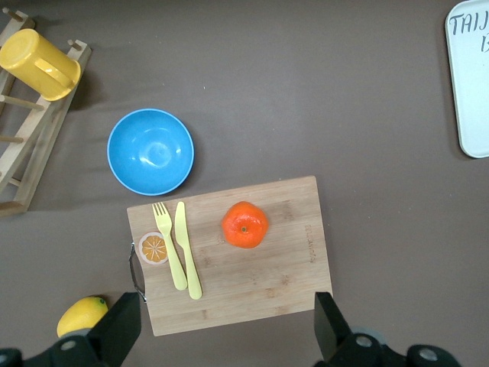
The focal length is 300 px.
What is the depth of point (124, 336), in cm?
13.2
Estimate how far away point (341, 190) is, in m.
0.524
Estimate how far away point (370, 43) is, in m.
0.503
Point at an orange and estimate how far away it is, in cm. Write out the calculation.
Pixel: (245, 222)
Opposite edges: (225, 215), (264, 235)
Apparent span = √((264 − 225)² + (235 − 215)²) = 44 px
Real span ≈ 6.8 cm
Depth = focal length × real span / apparent span = 300 × 6.8 / 44 = 46.4 cm
